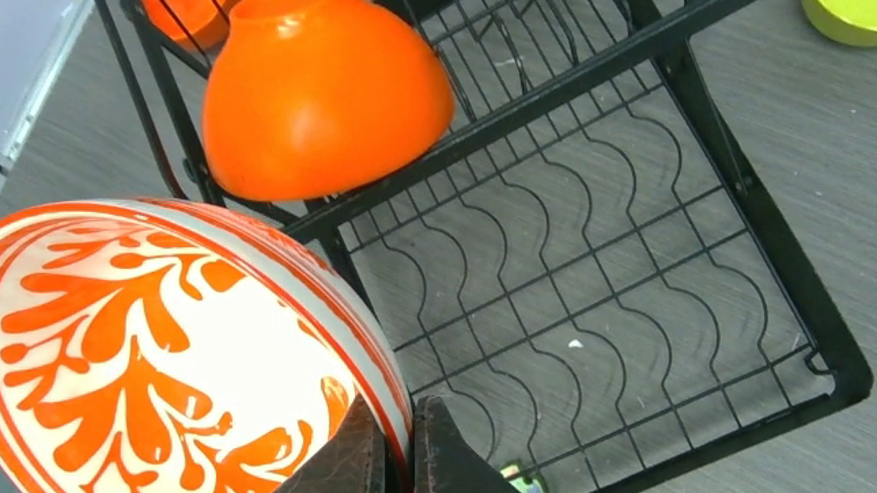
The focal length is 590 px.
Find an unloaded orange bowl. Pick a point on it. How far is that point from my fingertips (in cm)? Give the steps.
Where the fingertips would meet: pixel (403, 404), depth: about 14.9 cm
Unloaded orange bowl: pixel (328, 107), depth: about 21.5 cm
Ahead = object depth - fingertip depth = 21.5 - 14.9 = 6.6 cm
Right of the fingertips: about -2.9 cm
Down from the fingertips: about -10.1 cm
Distance = sqrt(ahead^2 + right^2 + down^2) = sqrt(6.6^2 + (-2.9)^2 + (-10.1)^2) = 12.4 cm
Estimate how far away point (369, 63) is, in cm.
21.8
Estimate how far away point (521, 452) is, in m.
0.449
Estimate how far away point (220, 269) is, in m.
0.151
